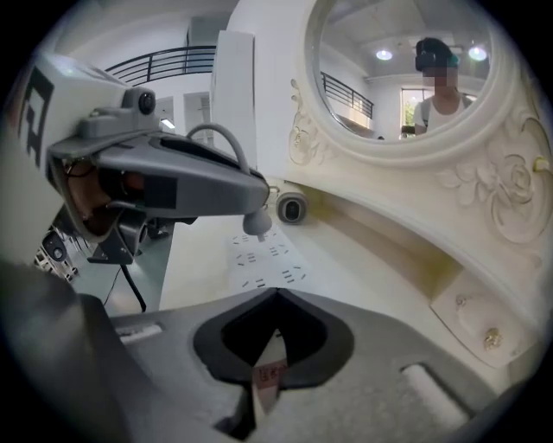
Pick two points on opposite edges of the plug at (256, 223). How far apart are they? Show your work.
Physical size ~ 2.5 cm
Endpoints: (250, 234), (265, 209)
Apparent size = sqrt((265 - 250)**2 + (234 - 209)**2) = 29 px
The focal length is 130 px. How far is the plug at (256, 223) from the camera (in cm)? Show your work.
Distance = focal length * physical size / apparent size = 130 * 2.5 / 29 = 11.2 cm
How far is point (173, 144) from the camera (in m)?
0.076
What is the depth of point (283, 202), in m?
0.256
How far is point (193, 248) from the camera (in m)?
0.194
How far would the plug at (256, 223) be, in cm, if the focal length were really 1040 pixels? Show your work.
Distance = focal length * physical size / apparent size = 1040 * 2.5 / 29 = 89.7 cm
